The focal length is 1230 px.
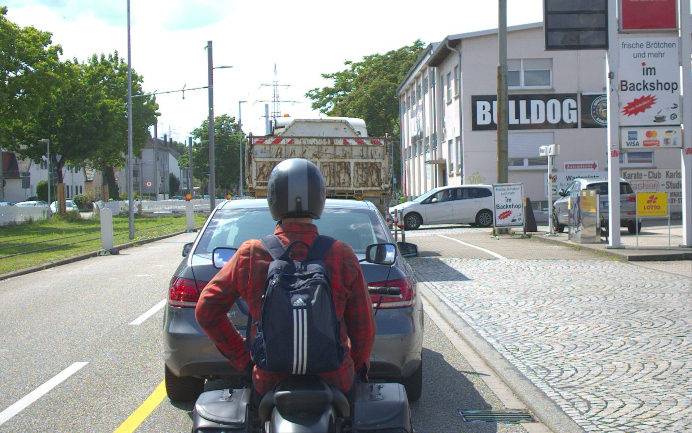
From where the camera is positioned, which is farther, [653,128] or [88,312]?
[653,128]

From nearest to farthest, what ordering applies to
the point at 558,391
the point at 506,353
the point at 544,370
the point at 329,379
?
the point at 329,379
the point at 558,391
the point at 544,370
the point at 506,353

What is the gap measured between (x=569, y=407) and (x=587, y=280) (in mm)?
10717

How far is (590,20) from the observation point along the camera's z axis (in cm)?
2546

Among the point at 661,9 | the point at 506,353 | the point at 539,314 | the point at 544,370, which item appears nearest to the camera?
the point at 544,370

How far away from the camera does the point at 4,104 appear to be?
2197 inches

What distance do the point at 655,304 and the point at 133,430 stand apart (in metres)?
8.90

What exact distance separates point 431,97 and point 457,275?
51.6 m

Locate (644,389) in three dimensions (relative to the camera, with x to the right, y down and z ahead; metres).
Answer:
(2.26, 1.32, 9.25)

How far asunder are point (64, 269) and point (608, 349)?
52.2 feet

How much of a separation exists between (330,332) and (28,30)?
55630 millimetres

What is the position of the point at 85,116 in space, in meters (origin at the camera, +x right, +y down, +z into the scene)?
(-15.41, -5.68, 73.64)

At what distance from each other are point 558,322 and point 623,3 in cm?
1336

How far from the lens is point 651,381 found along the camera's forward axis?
950 cm

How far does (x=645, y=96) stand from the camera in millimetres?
25566

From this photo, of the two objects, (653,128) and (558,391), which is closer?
(558,391)

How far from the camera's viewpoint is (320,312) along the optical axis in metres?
4.60

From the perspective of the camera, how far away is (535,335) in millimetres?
12790

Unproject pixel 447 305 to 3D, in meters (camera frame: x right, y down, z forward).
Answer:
(1.36, 1.22, 16.23)

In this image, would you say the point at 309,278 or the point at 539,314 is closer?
the point at 309,278

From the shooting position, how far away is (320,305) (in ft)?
15.1

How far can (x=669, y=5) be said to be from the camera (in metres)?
25.4

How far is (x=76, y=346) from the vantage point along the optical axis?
12.2m
